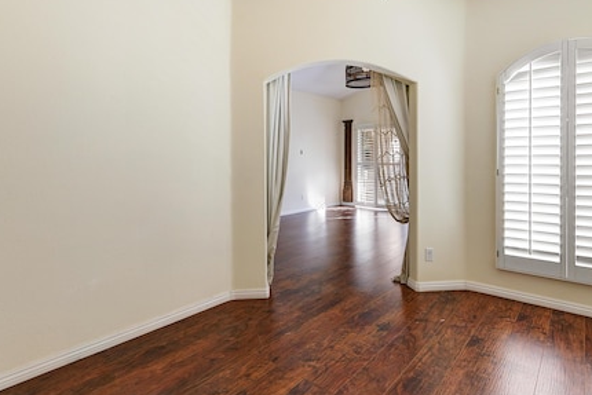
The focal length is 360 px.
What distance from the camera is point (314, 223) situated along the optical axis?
7.70m

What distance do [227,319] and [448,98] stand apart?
287 cm

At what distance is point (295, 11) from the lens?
3254mm

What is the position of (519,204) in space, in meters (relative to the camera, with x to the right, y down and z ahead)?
(1.98, 0.04, 3.28)

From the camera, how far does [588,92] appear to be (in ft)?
9.34

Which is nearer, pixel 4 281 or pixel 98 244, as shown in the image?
pixel 4 281

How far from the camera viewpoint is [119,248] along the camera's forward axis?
2.65 metres

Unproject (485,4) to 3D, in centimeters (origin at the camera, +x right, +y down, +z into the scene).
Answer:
(178, -182, 330)

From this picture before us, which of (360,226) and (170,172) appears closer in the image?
(170,172)

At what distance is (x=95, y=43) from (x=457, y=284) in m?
3.76

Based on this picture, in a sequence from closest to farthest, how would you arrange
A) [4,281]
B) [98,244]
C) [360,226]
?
1. [4,281]
2. [98,244]
3. [360,226]

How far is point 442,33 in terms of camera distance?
11.2 feet

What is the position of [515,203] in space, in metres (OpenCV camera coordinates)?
(1.96, 0.03, 3.30)

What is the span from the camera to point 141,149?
271cm

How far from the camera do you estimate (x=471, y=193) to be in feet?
11.7

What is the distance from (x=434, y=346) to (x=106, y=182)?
257cm

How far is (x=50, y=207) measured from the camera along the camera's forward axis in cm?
227

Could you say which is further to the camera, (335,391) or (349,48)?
(349,48)

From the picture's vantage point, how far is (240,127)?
3.37 metres

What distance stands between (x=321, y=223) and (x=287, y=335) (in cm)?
493

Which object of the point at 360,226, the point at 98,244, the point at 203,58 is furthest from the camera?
the point at 360,226

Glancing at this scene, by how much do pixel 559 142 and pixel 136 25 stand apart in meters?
3.50

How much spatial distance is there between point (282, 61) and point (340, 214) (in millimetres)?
6048
